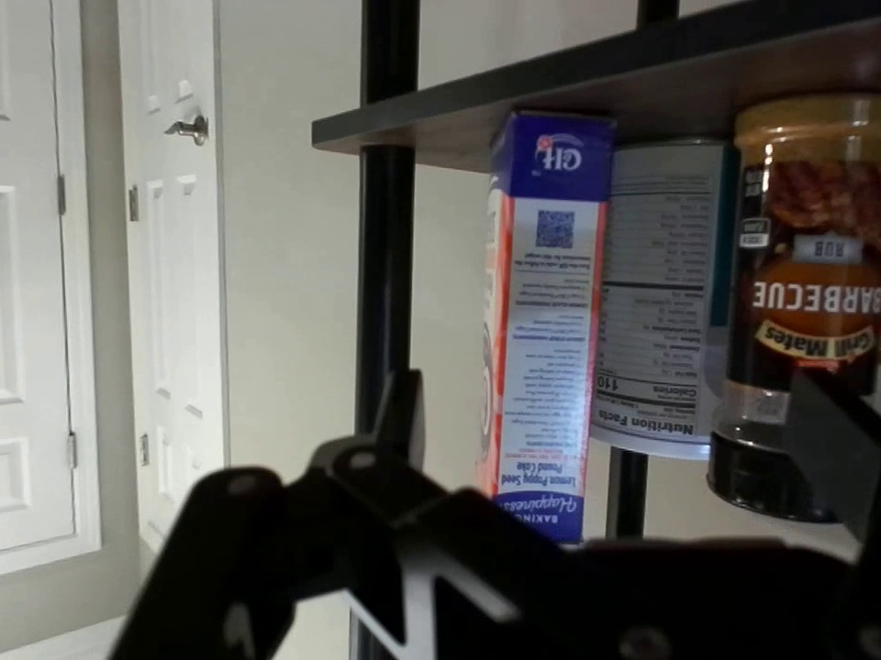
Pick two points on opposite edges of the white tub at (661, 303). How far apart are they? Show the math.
Actual span ≈ 13.4 cm
Edge pixels: (653, 454), (677, 140)
Apparent span = √((677 - 653)² + (454 - 140)²) = 315 px
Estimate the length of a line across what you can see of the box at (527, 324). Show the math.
Actual span ≈ 4.3 cm
Edge pixels: (488, 321), (596, 330)
Apparent span = √((596 - 488)² + (330 - 321)²) = 108 px
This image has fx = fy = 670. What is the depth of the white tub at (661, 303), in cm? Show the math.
Depth = focal length × actual span / apparent span = 670 × 13.4 / 315 = 28.5 cm
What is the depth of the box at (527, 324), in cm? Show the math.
Depth = focal length × actual span / apparent span = 670 × 4.3 / 108 = 26.7 cm
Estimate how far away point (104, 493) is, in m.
2.079
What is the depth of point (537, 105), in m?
0.241
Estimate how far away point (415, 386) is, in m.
0.146
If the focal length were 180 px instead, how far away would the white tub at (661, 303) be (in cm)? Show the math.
Depth = focal length × actual span / apparent span = 180 × 13.4 / 315 = 7.7 cm
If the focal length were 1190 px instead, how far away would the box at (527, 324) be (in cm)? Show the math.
Depth = focal length × actual span / apparent span = 1190 × 4.3 / 108 = 47.4 cm
